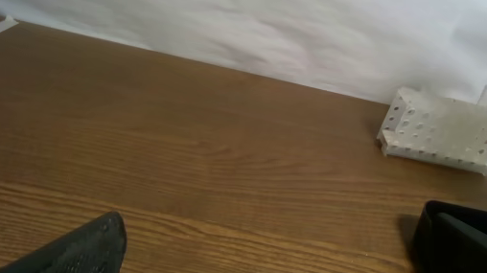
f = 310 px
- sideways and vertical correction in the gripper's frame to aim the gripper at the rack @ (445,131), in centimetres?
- Right 23.5cm, down 15.2cm.
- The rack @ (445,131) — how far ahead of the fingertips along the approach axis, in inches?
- 13.8in.
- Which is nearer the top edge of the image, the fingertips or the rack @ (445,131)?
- The rack @ (445,131).
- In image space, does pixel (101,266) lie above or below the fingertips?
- Below.
